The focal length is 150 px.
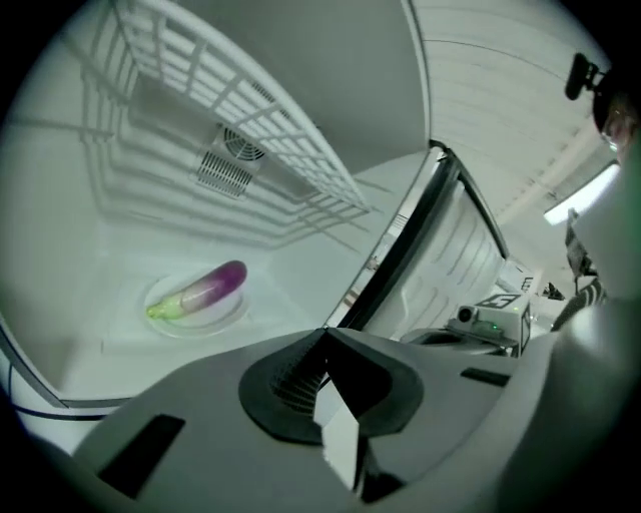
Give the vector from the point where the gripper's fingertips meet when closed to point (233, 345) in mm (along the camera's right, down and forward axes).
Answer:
(-124, 64, 52)

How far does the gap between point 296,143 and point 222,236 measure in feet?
0.74

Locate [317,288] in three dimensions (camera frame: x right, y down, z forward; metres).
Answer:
(-0.012, 0.069, 0.305)

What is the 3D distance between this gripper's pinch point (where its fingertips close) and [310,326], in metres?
0.19

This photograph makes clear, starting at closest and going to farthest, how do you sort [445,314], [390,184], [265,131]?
[265,131], [390,184], [445,314]

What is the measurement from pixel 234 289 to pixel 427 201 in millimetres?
357

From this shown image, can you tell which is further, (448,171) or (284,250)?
(284,250)

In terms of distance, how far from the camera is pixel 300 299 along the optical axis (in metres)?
0.32

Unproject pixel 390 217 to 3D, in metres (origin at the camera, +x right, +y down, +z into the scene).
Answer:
(0.114, -0.063, 0.245)

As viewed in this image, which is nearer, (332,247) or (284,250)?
(332,247)

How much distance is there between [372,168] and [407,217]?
12.0cm

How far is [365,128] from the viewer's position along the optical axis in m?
0.24

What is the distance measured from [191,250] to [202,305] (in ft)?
0.40

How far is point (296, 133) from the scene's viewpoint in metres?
0.12

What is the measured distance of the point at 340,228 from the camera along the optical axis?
0.960 ft

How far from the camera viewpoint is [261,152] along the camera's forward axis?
22.5cm

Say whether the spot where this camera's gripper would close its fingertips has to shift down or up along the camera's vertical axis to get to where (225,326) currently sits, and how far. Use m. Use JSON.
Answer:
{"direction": "down", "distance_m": 0.049}

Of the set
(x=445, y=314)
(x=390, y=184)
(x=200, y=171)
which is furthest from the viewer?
(x=445, y=314)

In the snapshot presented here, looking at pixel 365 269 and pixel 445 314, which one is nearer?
pixel 365 269

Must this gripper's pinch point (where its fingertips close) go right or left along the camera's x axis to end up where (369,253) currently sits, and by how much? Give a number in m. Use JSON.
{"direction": "right", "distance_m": 0.071}

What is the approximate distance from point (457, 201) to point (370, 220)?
177mm

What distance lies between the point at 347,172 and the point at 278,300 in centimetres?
27.5

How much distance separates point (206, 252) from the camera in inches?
9.85

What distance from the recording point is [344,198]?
0.28 meters

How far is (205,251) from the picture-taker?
24.8cm

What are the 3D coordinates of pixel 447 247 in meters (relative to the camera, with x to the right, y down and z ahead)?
(0.239, -0.012, 0.246)

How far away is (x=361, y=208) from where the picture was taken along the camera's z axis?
10.74 inches
